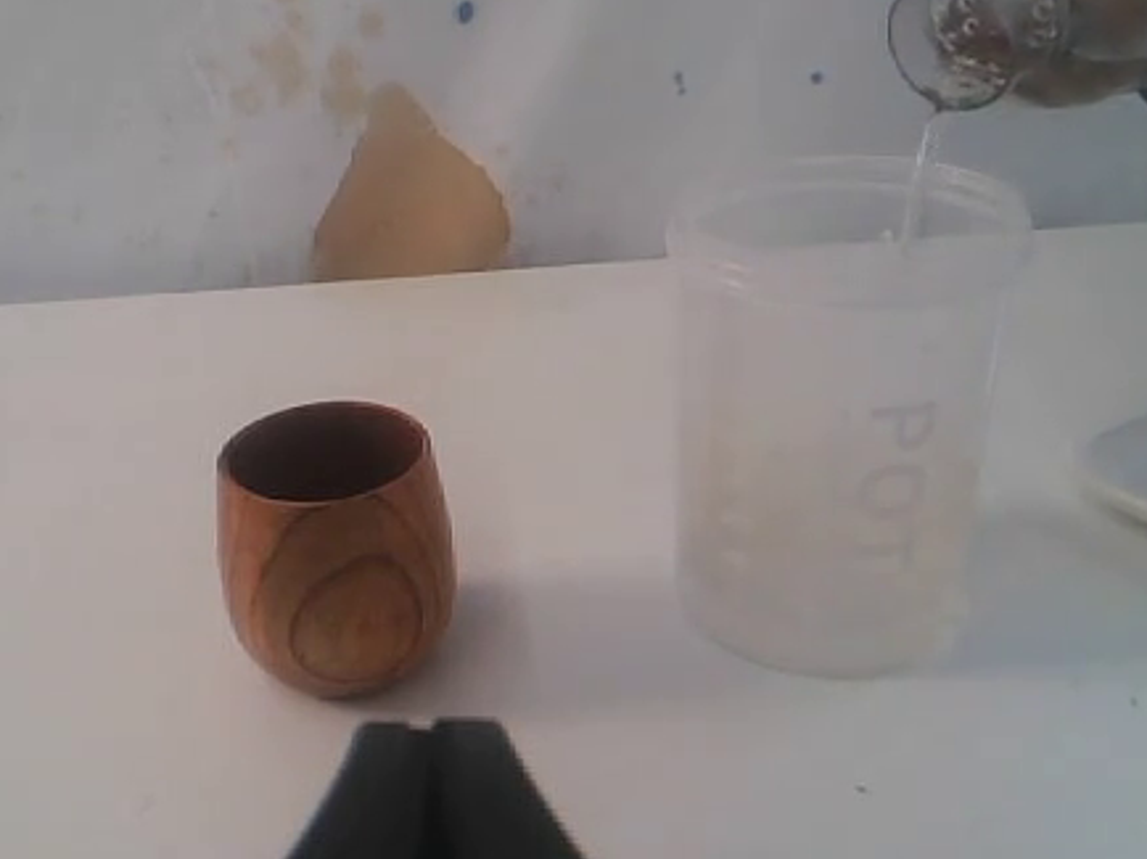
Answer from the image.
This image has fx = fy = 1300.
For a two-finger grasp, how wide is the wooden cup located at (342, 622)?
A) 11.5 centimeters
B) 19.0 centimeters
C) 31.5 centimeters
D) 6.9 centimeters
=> D)
